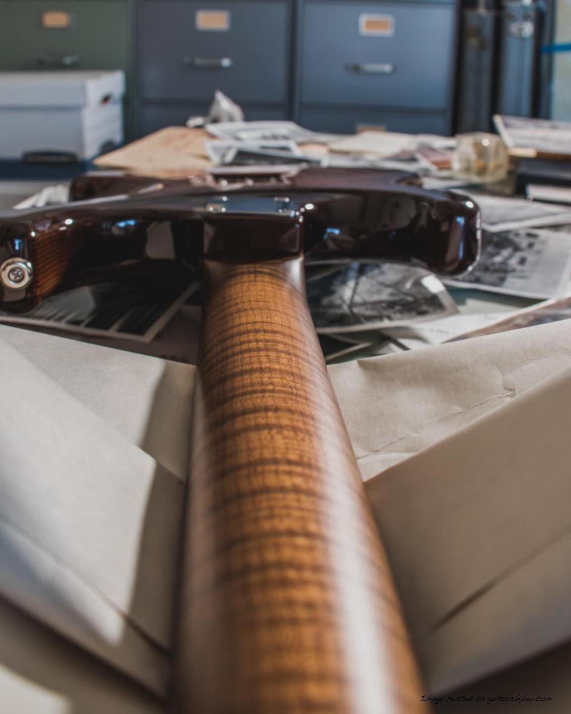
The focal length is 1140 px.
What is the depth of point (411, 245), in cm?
126.8
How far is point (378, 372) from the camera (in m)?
1.173
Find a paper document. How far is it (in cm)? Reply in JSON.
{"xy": [266, 131], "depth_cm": 199.7}
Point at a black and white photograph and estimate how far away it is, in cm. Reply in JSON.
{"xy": [372, 296], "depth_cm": 131.0}
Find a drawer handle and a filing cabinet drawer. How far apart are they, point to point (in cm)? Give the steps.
Drawer handle: pixel (208, 63), depth ≈ 291.3 cm
Filing cabinet drawer: pixel (372, 119), depth ≈ 297.1 cm
Difference across the image ≈ 44.3 cm
Depth difference = 297.1 - 291.3 = 5.8 cm
Straight-line distance = √(difference across the image² + depth difference²) = √(44.3² + 5.8²) = 44.7 cm
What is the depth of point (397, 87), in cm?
295.8
